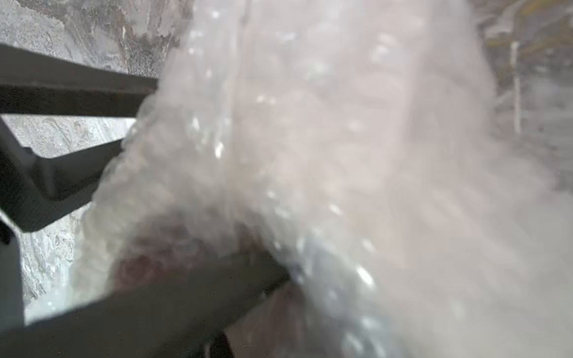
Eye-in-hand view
### When you look at this photo, can you tell me which of the two, the point at (156, 48) or the point at (19, 296), is positioned farther away from the camera that took it?
the point at (156, 48)

### distance from camera to the point at (4, 141)? No need to be exact.
about 0.07 m

### Which sits closer to the camera, the point at (16, 4) or the point at (111, 8), in this frame?
the point at (111, 8)

### If I'm looking through this camera, how far away is the point at (108, 27)? No need to be exact.
about 0.20 m

### How far is the point at (110, 33) from me, looking through this camera? No need to be exact.
about 0.20 m

